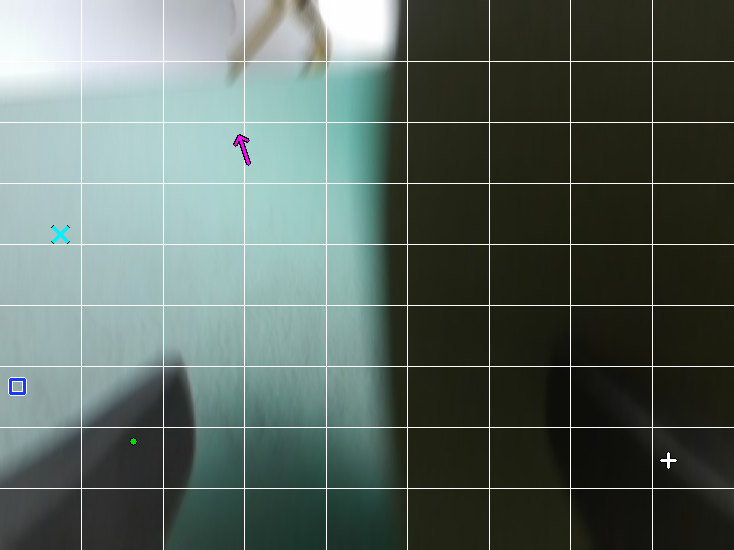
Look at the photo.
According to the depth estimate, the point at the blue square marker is 36.5 centimeters from the camera.
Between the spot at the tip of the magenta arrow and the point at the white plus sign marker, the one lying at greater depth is the spot at the tip of the magenta arrow.
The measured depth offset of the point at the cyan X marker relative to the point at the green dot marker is 35.9 centimeters.
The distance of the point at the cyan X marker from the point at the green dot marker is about 41.3 centimeters.
